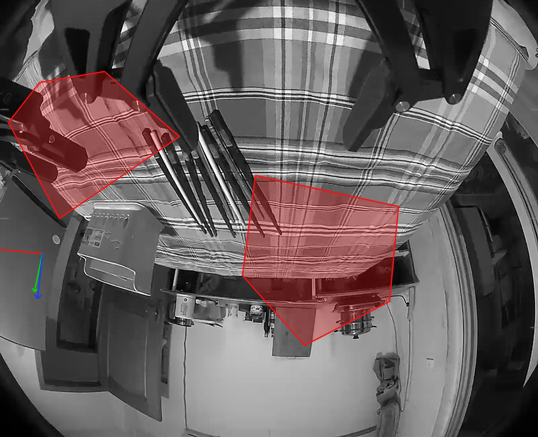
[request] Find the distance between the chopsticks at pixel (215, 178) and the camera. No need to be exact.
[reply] It's roughly 24 centimetres from the lens.
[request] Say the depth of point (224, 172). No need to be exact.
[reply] It's roughly 23 centimetres from the lens.
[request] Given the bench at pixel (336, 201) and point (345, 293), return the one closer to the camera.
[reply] Going with the bench at pixel (336, 201).
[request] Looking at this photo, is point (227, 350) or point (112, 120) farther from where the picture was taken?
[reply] Point (227, 350) sits farther back.
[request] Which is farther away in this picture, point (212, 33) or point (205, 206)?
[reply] It's point (205, 206).
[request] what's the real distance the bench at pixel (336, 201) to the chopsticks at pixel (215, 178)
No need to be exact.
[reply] Around 16 centimetres, point to point.
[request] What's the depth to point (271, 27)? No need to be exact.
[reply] Depth: 10 centimetres.
